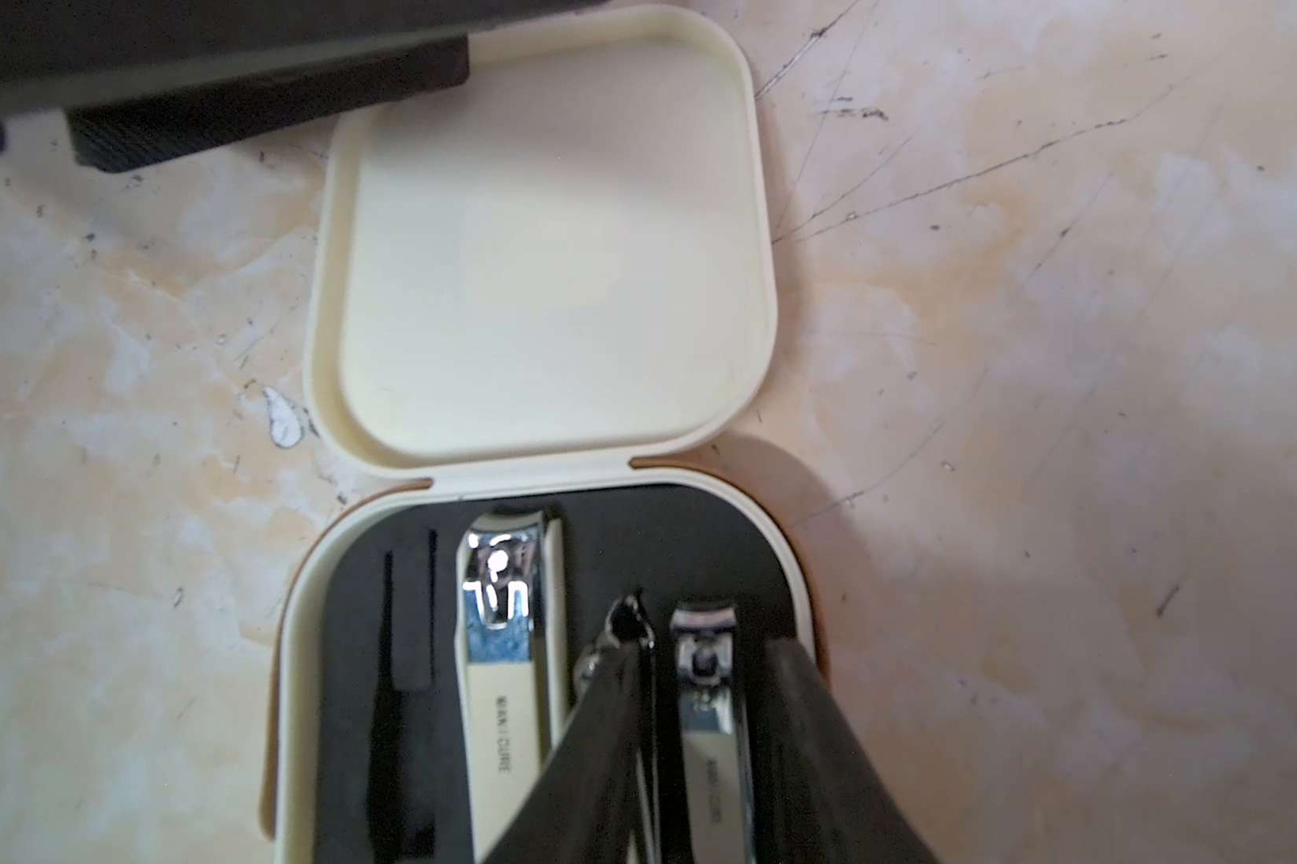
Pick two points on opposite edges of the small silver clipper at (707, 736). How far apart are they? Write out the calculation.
True span ≈ 1.2 cm
Opposite edges: (681, 739), (743, 734)
Span in pixels = √((743 - 681)² + (739 - 734)²) = 62 px
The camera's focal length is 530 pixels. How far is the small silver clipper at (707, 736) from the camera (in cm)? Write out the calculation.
Depth = focal length × true span / span in pixels = 530 × 1.2 / 62 = 10.3 cm
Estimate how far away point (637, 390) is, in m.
0.126
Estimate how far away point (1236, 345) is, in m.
0.118
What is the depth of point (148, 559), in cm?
13.5
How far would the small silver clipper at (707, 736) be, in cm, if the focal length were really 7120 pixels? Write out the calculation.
Depth = focal length × true span / span in pixels = 7120 × 1.2 / 62 = 137.8 cm
